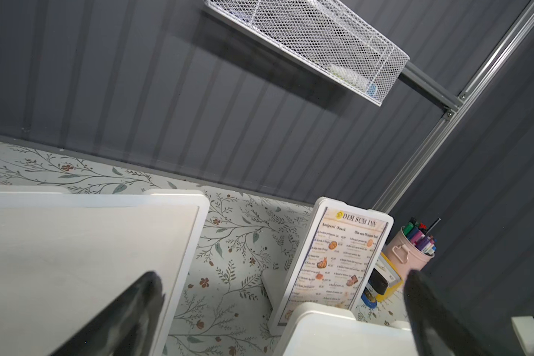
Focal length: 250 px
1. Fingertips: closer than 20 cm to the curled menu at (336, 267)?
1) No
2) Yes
1)
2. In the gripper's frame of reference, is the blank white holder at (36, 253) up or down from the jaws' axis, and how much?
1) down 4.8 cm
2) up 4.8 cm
1)
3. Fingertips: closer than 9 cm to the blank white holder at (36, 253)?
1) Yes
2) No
2)
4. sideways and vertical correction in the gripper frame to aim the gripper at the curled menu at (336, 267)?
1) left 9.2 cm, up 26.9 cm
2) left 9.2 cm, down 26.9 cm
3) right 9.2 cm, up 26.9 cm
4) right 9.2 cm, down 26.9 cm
4)
